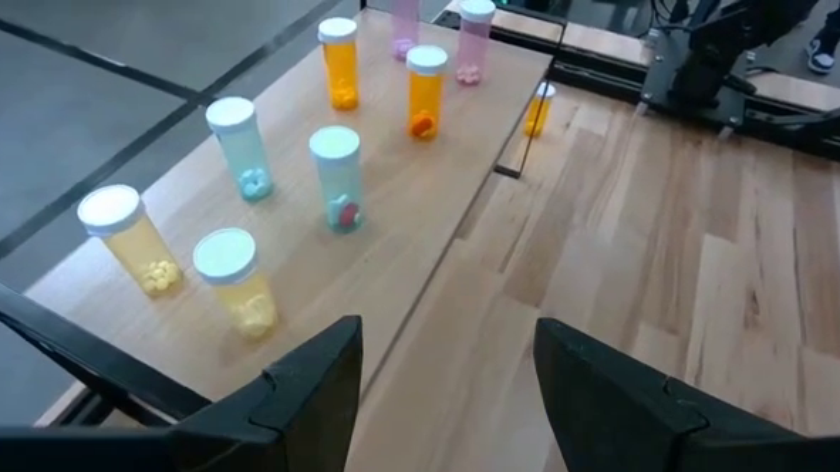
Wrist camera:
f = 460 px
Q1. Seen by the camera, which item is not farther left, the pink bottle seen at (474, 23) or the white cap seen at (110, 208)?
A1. The pink bottle.

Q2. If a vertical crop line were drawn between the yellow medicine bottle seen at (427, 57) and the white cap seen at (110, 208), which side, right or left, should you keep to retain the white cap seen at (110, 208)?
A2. Left.

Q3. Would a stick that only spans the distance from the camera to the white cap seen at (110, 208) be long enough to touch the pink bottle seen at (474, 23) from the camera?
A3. No.

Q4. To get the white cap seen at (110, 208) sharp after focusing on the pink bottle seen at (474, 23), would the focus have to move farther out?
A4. No.

